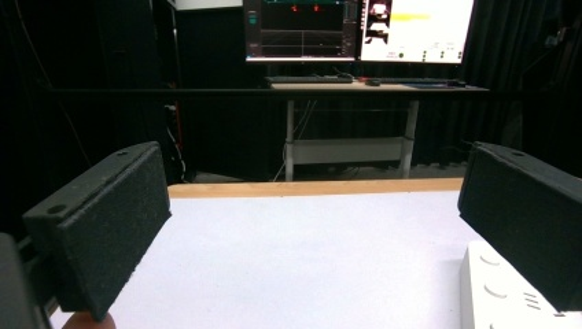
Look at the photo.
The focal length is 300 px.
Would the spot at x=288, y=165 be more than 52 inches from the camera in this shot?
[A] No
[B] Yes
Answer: B
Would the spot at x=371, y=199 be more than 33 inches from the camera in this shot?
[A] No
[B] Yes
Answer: A
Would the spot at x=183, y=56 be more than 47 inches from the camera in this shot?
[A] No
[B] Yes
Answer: B
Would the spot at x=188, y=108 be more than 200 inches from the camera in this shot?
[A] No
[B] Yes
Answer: A
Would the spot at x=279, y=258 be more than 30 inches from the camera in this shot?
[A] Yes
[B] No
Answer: B
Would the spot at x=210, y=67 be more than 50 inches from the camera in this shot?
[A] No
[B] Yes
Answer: B
